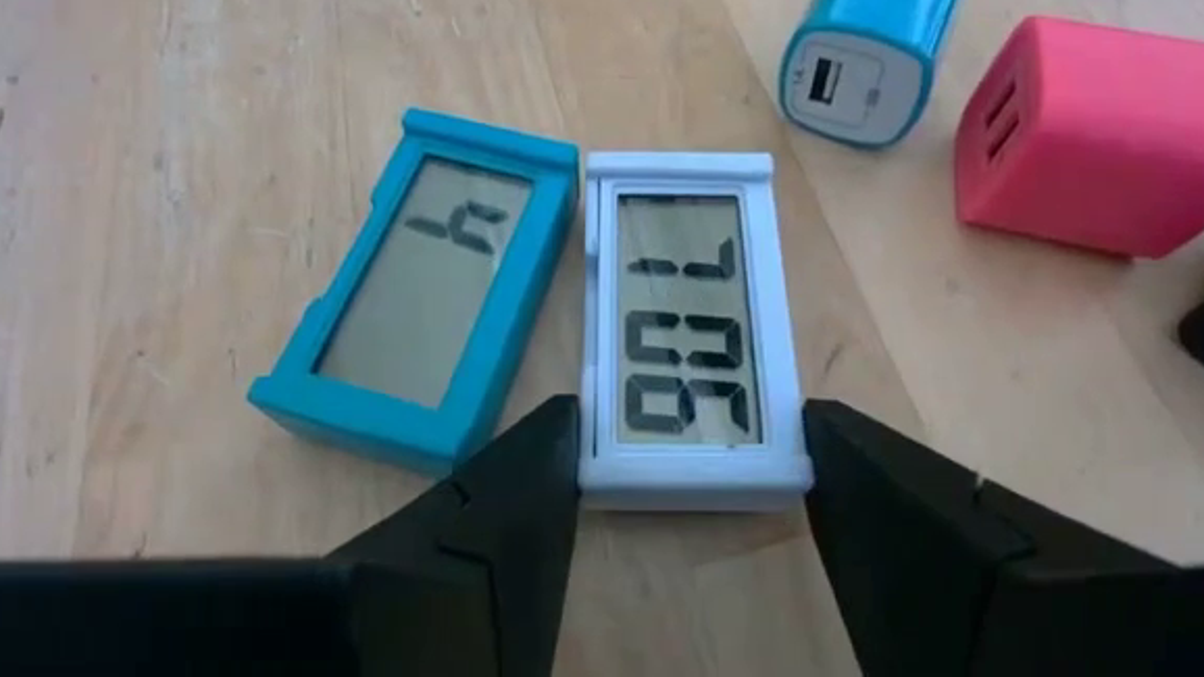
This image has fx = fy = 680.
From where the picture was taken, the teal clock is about 11 cm away.
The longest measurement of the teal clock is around 6 cm.
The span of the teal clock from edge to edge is 3 cm.
